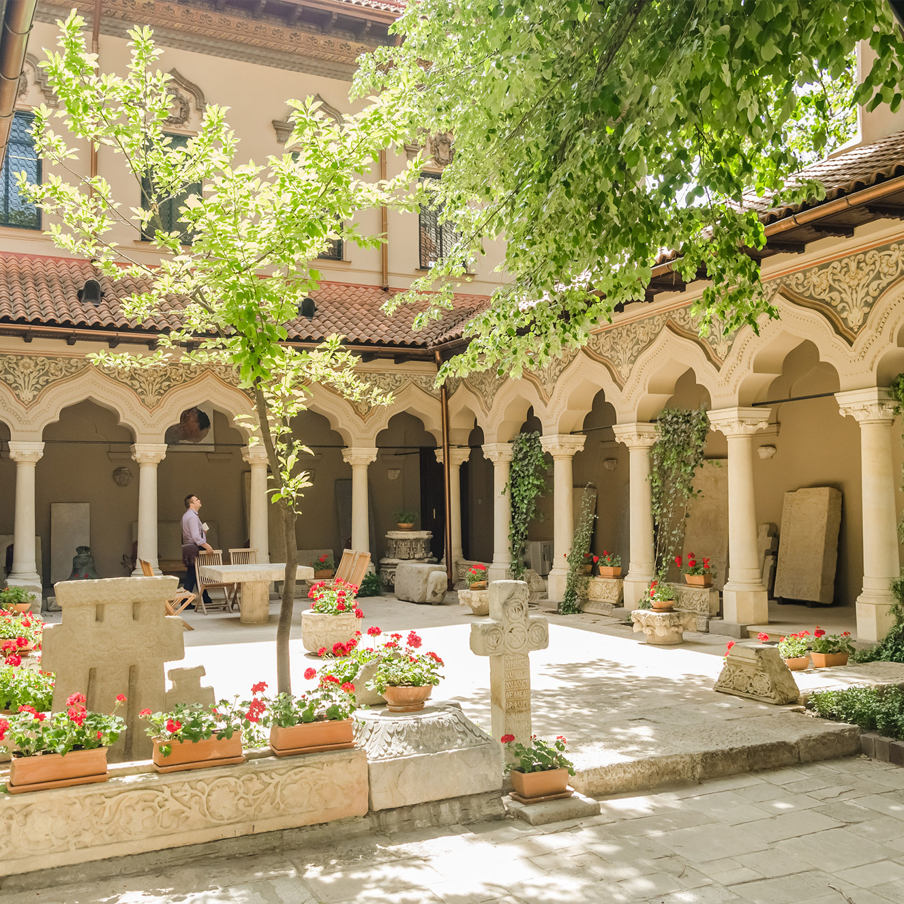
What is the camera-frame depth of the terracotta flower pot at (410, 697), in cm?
489.8
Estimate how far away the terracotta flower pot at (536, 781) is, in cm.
461.7
